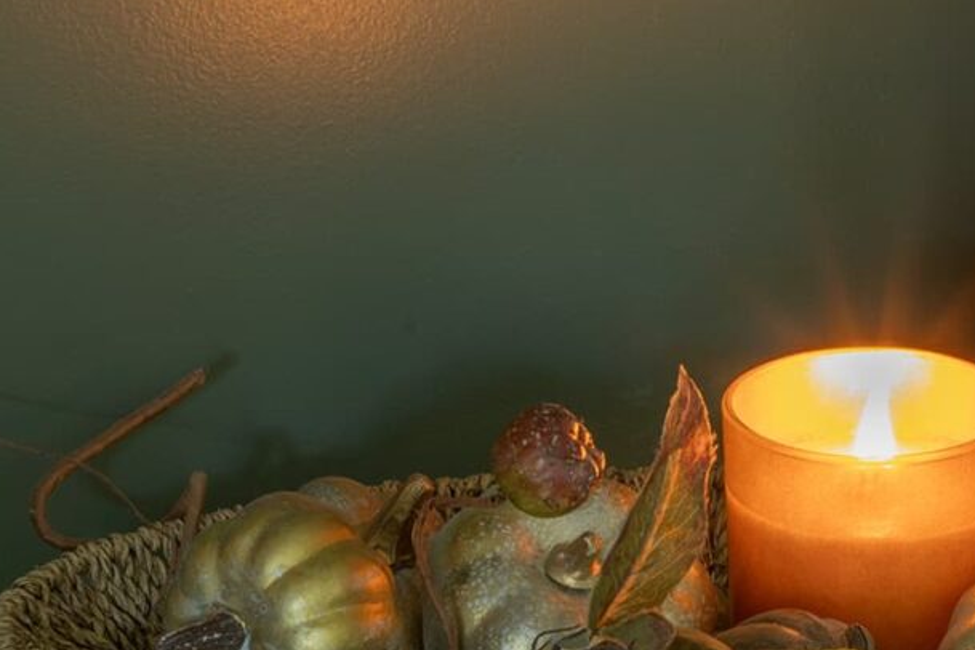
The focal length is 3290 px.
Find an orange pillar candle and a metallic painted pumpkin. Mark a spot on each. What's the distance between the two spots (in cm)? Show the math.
Orange pillar candle: pixel (866, 490), depth: about 93.3 cm
Metallic painted pumpkin: pixel (535, 604), depth: about 89.8 cm
Gap across the image: about 9.6 cm
Depth gap = 93.3 - 89.8 = 3.5 cm
Total distance = sqrt(gap across the image^2 + depth gap^2) = sqrt(9.6^2 + 3.5^2) = 10.2 cm
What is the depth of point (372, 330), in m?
1.070
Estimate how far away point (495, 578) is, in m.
0.901
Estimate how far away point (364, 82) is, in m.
1.038
